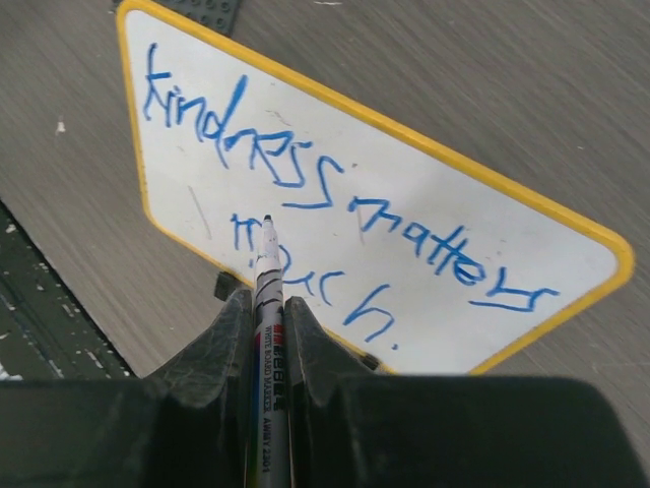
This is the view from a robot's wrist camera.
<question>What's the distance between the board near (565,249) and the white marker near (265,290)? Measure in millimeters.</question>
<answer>~153mm.</answer>
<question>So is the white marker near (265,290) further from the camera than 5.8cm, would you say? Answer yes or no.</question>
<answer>Yes.</answer>
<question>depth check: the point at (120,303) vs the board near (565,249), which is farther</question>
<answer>The point at (120,303).</answer>
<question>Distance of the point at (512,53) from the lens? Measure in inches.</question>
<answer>~16in.</answer>
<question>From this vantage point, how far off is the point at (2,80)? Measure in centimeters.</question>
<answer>~43cm.</answer>
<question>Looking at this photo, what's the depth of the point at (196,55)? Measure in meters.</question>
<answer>~0.23m.</answer>
